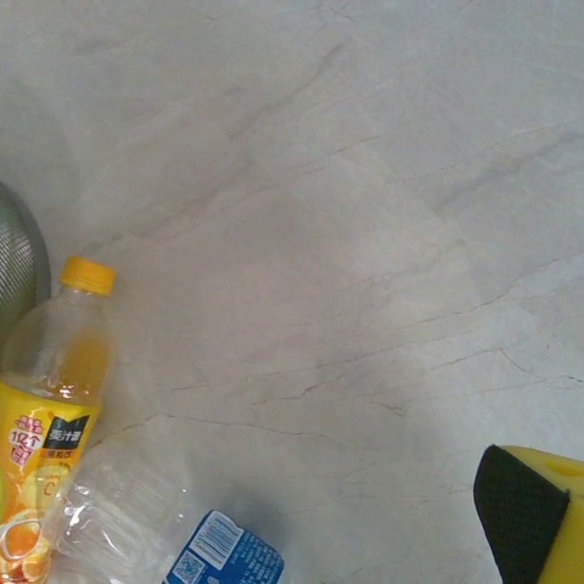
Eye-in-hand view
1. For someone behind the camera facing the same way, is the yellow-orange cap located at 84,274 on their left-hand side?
Yes
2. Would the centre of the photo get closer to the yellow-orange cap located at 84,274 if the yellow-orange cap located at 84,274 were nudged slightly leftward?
No
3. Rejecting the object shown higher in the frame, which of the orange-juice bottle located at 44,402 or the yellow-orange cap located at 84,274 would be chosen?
The orange-juice bottle
